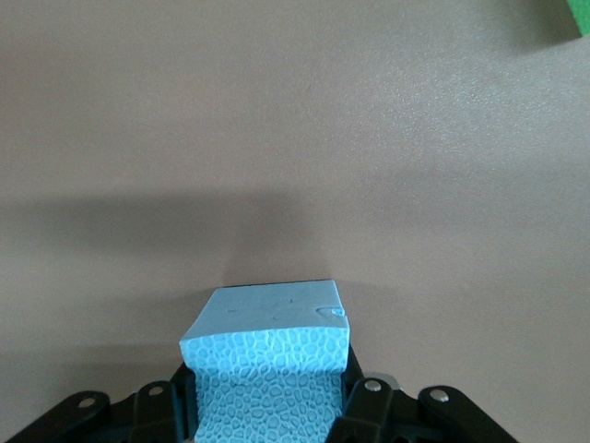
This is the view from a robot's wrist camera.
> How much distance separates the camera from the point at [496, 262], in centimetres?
17.5cm
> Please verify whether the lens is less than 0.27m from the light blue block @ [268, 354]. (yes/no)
yes
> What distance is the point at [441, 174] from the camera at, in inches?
6.6in
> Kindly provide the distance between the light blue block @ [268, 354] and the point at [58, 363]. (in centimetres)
14.8cm
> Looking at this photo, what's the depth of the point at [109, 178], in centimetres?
17.7cm
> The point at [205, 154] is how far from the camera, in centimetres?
17.2cm
